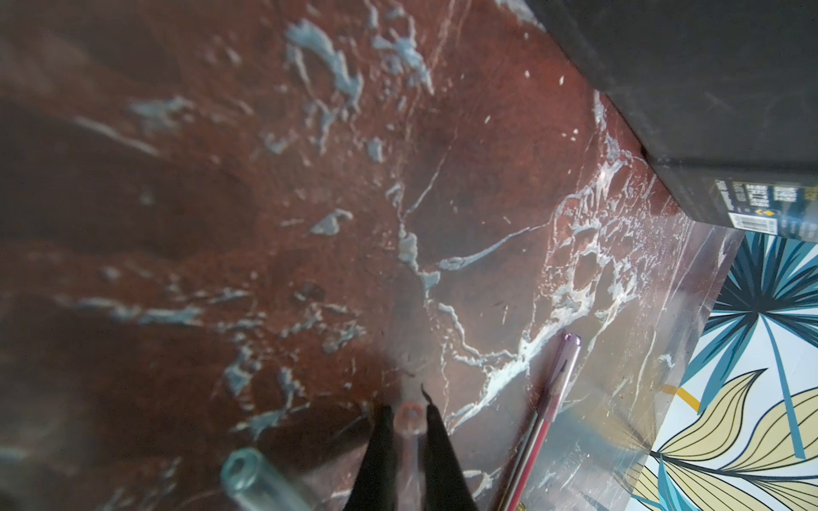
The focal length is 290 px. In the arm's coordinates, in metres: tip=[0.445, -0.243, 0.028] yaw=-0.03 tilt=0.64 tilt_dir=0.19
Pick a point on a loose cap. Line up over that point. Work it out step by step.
Loose cap: at (249, 475)
Where the gripper would land: (400, 406)
Gap right in the image ≈ -0.046 m
Gap up in the image ≈ 0.006 m (as if seen from straight overhead; perspective puts the point's pixel below the landing spot)
Image right, in the arm's axes = (cos(yaw), sin(yaw)) = (cos(-0.03), sin(-0.03)) = (1.000, -0.030)
Image up, in the arm's axes = (-sin(yaw), cos(yaw)) = (0.030, 1.000)
Move = gap right · image right + gap up · image up = -0.046 · (1.000, -0.030) + 0.006 · (0.030, 1.000) = (-0.046, 0.007) m
Target = tip + move = (0.445, -0.243) + (-0.046, 0.007) = (0.399, -0.236) m
Distance to move = √((-0.046)² + 0.007²) = 0.047 m
Lined up before the move (within 0.02 m)? 0.047 ≥ 0.02, so no
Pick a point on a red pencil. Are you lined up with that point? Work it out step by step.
Red pencil: at (532, 451)
Where the gripper would land: (400, 406)
Gap right in the image ≈ 0.084 m
Gap up in the image ≈ -0.076 m
Image right, in the arm's axes = (cos(yaw), sin(yaw)) = (cos(-0.03), sin(-0.03)) = (1.000, -0.030)
Image up, in the arm's axes = (-sin(yaw), cos(yaw)) = (0.030, 1.000)
Move = gap right · image right + gap up · image up = 0.084 · (1.000, -0.030) + (-0.076) · (0.030, 1.000) = (0.082, -0.079) m
Target = tip + move = (0.445, -0.243) + (0.082, -0.079) = (0.527, -0.322) m
Distance to move = √(0.082² + (-0.079)²) = 0.114 m
Lined up (within 0.02 m)? 0.114 ≥ 0.02, so no
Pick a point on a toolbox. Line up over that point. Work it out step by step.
Toolbox: at (708, 89)
Where the gripper would land: (400, 406)
Gap right in the image ≈ 0.087 m
Gap up in the image ≈ 0.094 m
Image right, in the arm's axes = (cos(yaw), sin(yaw)) = (cos(-0.03), sin(-0.03)) = (1.000, -0.030)
Image up, in the arm's axes = (-sin(yaw), cos(yaw)) = (0.030, 1.000)
Move = gap right · image right + gap up · image up = 0.087 · (1.000, -0.030) + 0.094 · (0.030, 1.000) = (0.090, 0.091) m
Target = tip + move = (0.445, -0.243) + (0.090, 0.091) = (0.535, -0.152) m
Distance to move = √(0.090² + 0.091²) = 0.128 m
Lined up before the move (within 0.02 m)? 0.128 ≥ 0.02, so no
